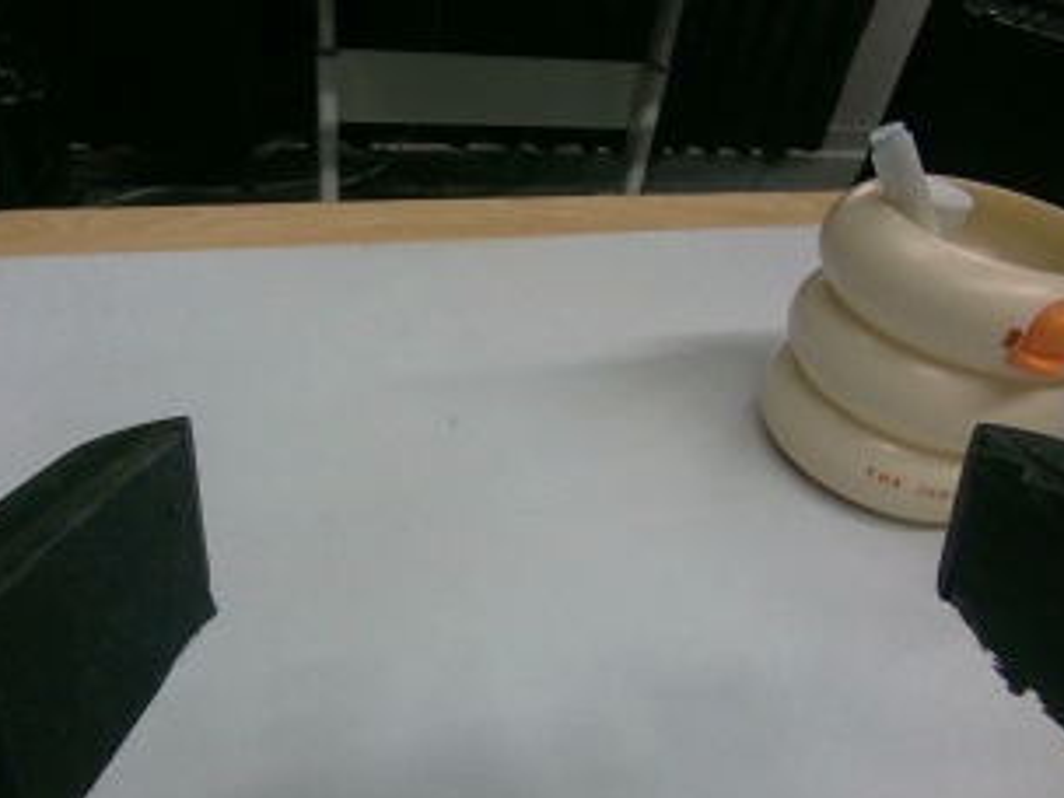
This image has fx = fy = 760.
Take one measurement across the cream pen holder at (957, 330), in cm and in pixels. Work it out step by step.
Real size ≈ 12.8 cm
Opposite edges: (893, 513), (1017, 193)
Size in the image = √((1017 - 893)² + (513 - 193)²) = 343 px
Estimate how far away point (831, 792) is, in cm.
19.2
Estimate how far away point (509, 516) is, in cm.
25.5
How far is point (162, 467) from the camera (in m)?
0.08
